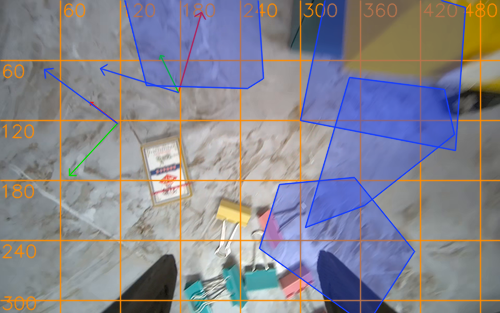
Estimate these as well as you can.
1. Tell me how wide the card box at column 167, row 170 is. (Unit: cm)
5.8 centimetres
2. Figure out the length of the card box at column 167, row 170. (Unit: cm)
9.1 centimetres
